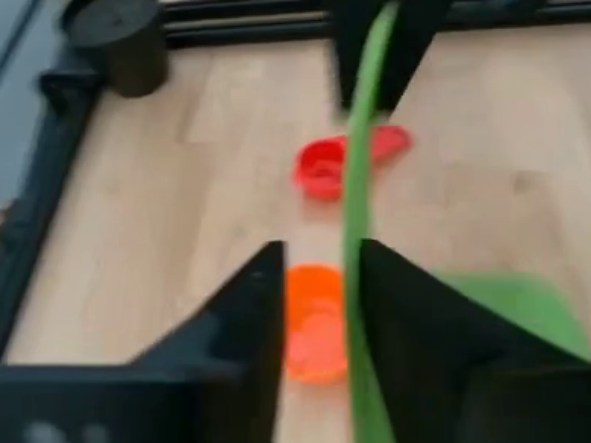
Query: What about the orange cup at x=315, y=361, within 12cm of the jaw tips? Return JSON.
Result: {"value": false}
